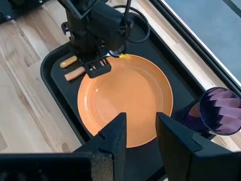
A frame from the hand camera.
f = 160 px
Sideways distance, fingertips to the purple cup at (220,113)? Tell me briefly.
7.3 inches right.
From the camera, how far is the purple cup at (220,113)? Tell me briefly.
The purple cup at (220,113) sits about 13.5 inches away.
